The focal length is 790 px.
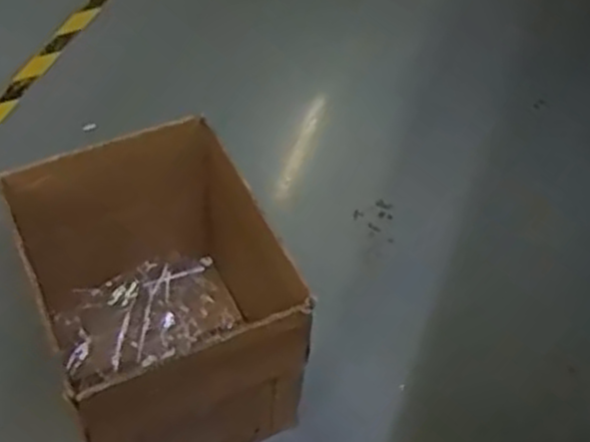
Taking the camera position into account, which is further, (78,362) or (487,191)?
(487,191)

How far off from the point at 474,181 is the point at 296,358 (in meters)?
0.568

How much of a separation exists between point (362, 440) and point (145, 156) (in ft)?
1.791

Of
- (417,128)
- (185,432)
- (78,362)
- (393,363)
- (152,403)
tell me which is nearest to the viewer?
(152,403)

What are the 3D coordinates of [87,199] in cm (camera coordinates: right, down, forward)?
(-30.3, -3.2, 113.8)

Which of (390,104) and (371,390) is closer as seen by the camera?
(371,390)

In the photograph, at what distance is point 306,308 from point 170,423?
243 millimetres

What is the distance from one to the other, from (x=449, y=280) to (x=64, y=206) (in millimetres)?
655

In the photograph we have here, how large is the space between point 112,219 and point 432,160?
60.7 cm

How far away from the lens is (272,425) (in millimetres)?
1151

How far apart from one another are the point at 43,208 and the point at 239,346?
37.6cm

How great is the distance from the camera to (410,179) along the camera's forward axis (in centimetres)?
147.5

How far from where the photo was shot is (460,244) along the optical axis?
138.4cm

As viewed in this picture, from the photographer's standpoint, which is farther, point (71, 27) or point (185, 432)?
point (71, 27)

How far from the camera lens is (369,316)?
4.476 ft

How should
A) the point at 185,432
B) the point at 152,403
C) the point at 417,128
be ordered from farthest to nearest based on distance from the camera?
the point at 417,128 > the point at 185,432 > the point at 152,403

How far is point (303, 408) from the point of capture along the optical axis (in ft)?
4.052

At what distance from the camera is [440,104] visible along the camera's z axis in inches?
58.14

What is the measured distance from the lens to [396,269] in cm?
140.6

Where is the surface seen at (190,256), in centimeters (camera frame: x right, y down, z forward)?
(-17.6, 6.0, 131.2)

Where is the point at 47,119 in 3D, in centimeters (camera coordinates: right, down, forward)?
(-57.1, -23.5, 180.0)

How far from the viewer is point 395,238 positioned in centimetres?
144.1

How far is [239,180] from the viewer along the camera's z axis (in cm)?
102.9
